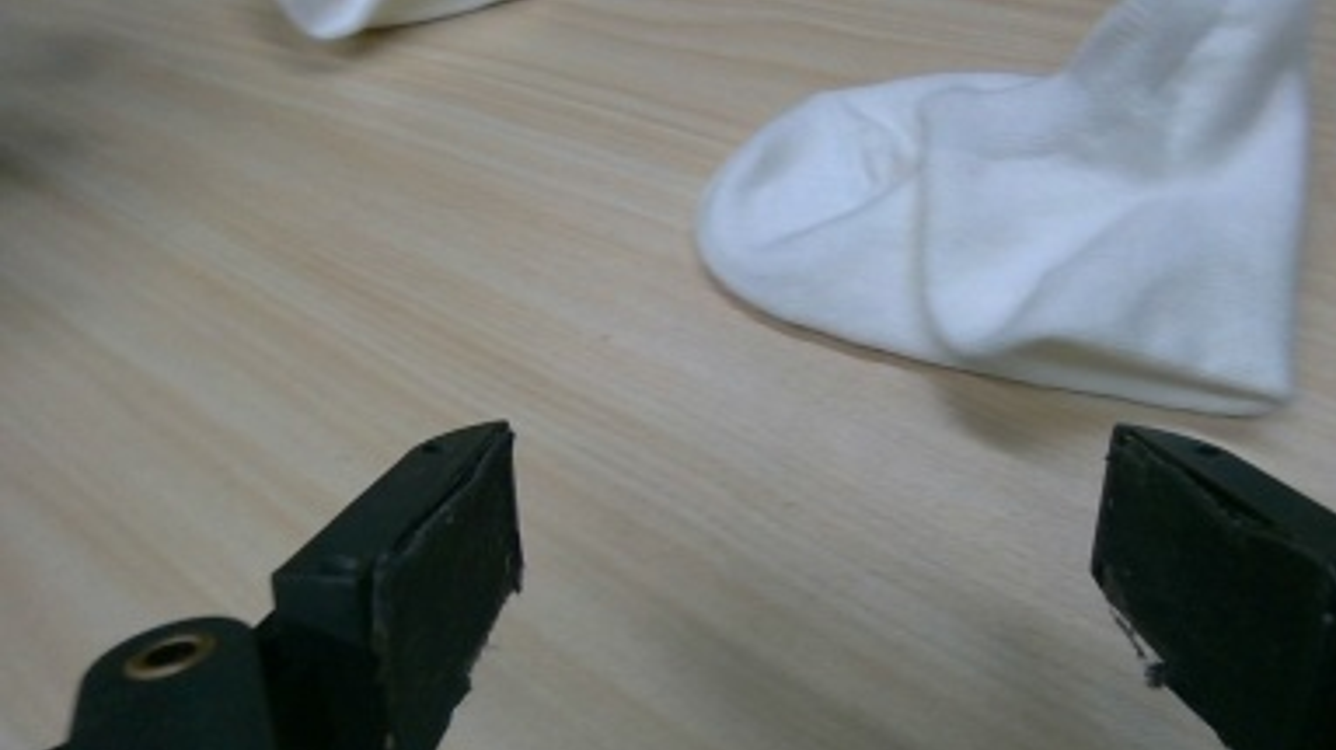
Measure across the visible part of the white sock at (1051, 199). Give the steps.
True size ≈ 11.4 cm
Opposite edges: (710, 190), (1303, 206)
Size in pixels = √((1303 − 710)² + (206 − 190)²) = 593 px
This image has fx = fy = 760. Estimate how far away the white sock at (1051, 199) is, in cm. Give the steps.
Distance from the camera = focal length × true size / size in pixels = 760 × 11.4 / 593 = 14.6 cm
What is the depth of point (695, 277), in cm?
16.5
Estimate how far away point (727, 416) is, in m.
0.147
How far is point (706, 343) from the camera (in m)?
0.156
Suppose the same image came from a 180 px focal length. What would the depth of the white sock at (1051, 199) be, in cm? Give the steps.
Distance from the camera = focal length × true size / size in pixels = 180 × 11.4 / 593 = 3.5 cm
